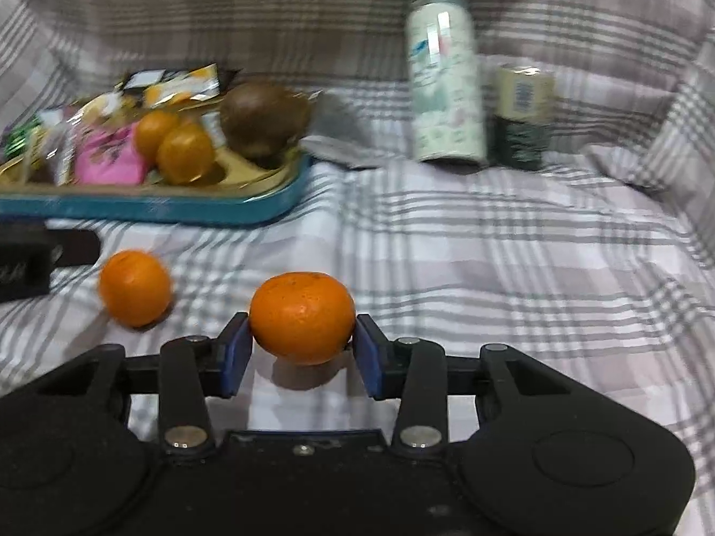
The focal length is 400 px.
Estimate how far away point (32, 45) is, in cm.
37.7
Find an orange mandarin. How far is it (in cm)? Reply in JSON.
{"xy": [302, 318], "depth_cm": 13.0}
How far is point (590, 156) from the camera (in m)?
0.337
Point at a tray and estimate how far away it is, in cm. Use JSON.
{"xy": [146, 205], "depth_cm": 26.2}
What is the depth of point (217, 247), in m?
0.249
